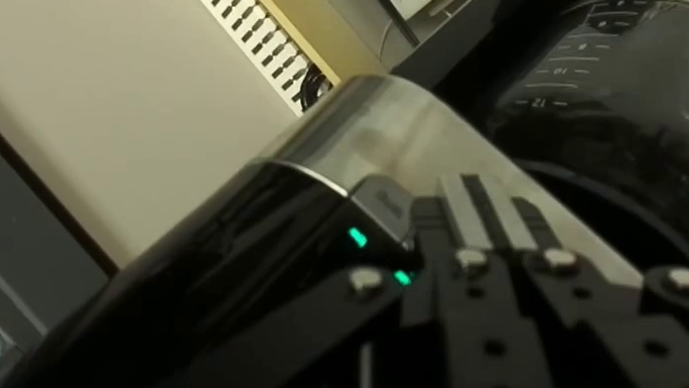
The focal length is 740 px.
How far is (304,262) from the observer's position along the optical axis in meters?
0.169

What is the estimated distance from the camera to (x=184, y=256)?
0.550 feet

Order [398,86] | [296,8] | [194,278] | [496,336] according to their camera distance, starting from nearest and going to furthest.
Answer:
[496,336] → [194,278] → [398,86] → [296,8]

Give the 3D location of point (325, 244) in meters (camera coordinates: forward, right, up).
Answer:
(0.171, -0.004, -0.011)

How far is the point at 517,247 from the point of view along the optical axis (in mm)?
139

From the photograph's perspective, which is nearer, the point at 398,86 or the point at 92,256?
the point at 398,86

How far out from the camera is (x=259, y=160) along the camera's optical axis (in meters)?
0.188

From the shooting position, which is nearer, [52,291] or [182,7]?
[52,291]

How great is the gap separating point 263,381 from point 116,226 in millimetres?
454

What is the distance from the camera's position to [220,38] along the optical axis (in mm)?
624

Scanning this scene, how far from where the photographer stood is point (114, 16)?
0.587 meters

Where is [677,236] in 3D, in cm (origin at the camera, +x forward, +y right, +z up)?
(23.2, 10.3, -1.3)

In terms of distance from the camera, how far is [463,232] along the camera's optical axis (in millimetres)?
144

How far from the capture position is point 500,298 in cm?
11.8

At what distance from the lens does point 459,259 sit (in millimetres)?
130

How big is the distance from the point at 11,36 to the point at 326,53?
0.238 m

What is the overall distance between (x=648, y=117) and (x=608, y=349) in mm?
182

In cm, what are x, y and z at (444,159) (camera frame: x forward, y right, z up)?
(18.6, 2.5, 0.9)

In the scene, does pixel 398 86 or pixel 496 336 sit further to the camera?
pixel 398 86

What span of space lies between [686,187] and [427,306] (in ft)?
0.507

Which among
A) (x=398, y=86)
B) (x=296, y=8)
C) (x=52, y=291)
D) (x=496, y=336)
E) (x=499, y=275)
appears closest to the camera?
(x=496, y=336)

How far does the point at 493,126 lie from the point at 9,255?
0.349 metres

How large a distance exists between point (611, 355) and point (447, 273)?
3.4 centimetres
